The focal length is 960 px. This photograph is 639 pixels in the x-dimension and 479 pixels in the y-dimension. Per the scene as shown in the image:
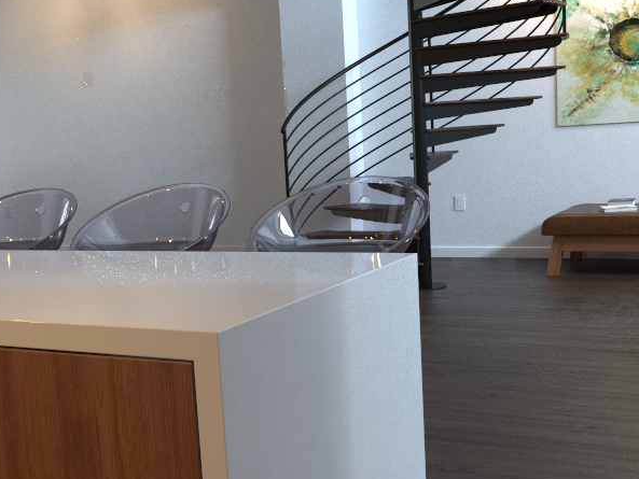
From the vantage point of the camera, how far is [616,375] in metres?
4.34

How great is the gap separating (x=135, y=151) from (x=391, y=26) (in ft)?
9.77

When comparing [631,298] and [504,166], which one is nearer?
[631,298]

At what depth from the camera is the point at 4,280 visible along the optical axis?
87.2 inches

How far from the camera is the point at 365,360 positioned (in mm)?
2029

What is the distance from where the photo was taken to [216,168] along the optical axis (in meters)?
9.29

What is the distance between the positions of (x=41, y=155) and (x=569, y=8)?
5644 mm

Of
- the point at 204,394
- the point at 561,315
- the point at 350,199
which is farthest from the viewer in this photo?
the point at 561,315

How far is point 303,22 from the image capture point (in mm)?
8360

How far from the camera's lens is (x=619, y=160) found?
302 inches

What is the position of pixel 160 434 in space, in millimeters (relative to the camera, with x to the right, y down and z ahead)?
(-268, 328, 1579)

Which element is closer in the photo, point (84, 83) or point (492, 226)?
point (492, 226)

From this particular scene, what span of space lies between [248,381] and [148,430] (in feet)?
0.62

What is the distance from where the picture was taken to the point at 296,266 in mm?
2187

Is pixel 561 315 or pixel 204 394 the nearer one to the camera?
pixel 204 394

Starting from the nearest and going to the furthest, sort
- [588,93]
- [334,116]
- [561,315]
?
[561,315] < [588,93] < [334,116]

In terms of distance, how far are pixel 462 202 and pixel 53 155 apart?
4.55 m

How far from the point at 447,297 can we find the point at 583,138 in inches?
84.8

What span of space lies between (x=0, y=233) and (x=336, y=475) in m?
2.03

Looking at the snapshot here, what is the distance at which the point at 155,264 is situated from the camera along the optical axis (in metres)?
2.36

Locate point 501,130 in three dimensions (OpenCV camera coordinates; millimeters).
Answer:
(1487, -890, 8042)

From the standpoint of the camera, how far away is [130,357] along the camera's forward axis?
159 centimetres

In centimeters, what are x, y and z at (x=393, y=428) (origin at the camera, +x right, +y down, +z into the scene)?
(17, 43, 217)
